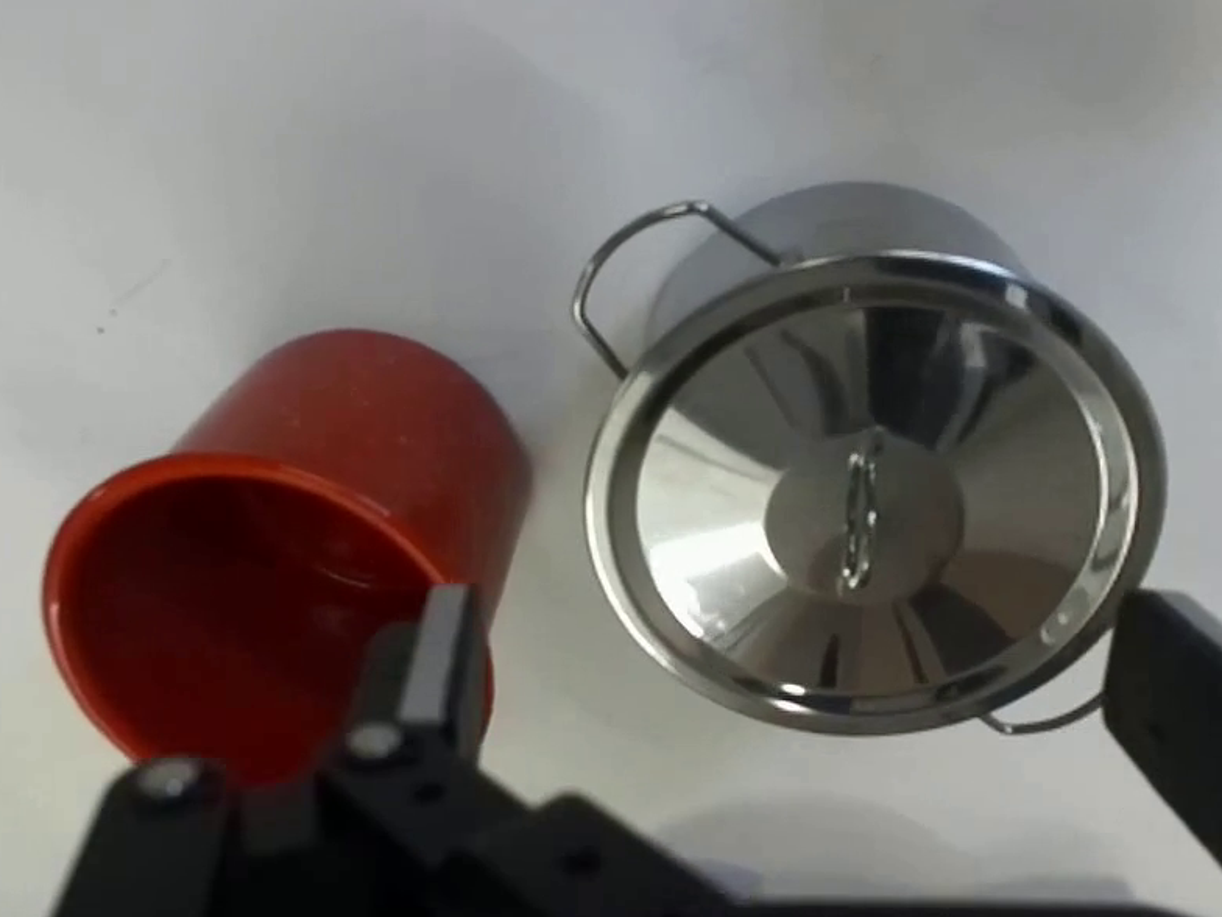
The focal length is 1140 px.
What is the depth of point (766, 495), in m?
0.21
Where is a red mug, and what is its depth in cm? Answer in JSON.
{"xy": [301, 474], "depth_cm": 20.6}
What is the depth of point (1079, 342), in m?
0.18
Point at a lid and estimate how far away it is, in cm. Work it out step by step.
Pixel: (876, 459)
Endpoints: (586, 492), (1161, 492)
Size in the image = 1161 - 586 = 575 px
Actual size ~ 9.9 cm
Depth = focal length * actual size / size in the image = 1140 * 9.9 / 575 = 19.6 cm
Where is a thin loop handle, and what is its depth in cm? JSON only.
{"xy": [669, 212], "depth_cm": 25.3}
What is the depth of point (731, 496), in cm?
20.9
